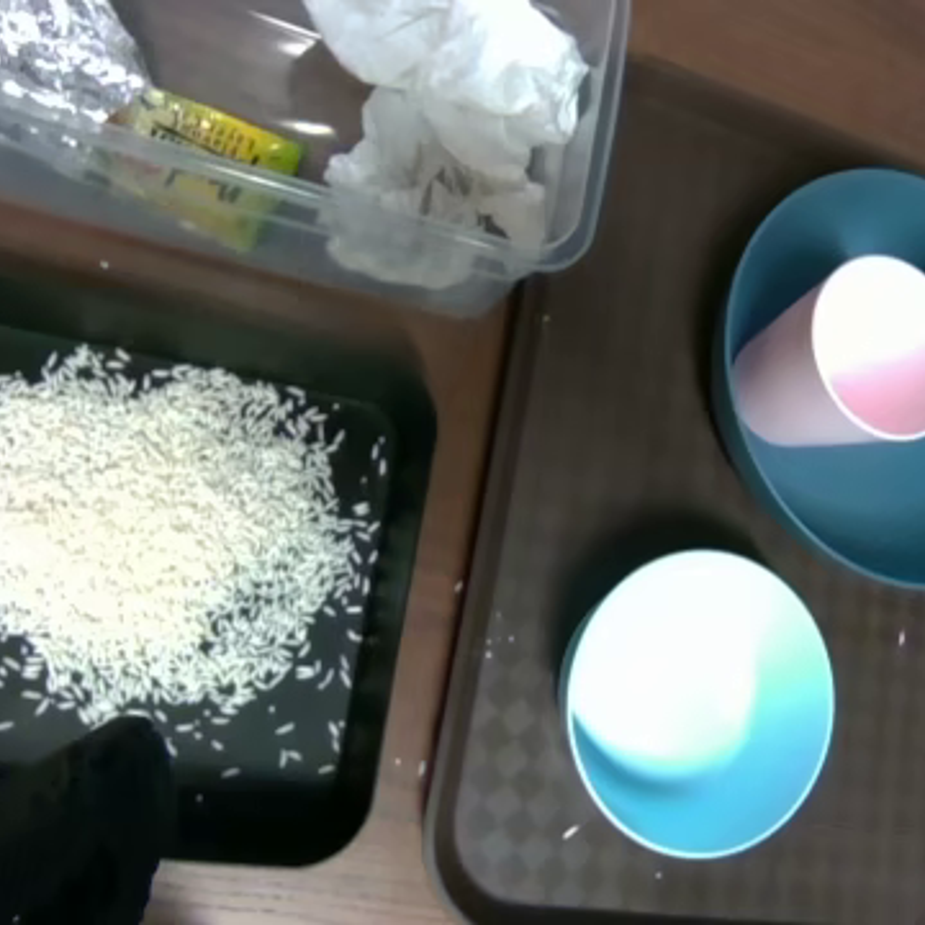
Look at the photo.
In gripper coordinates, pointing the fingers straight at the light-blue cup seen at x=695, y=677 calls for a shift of 0.06 metres right and 0.18 metres down.
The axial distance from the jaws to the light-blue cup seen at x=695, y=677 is 0.22 metres.
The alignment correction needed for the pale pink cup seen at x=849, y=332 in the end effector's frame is 0.13 metres right and 0.04 metres down.
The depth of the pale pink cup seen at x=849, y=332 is 0.37 metres.
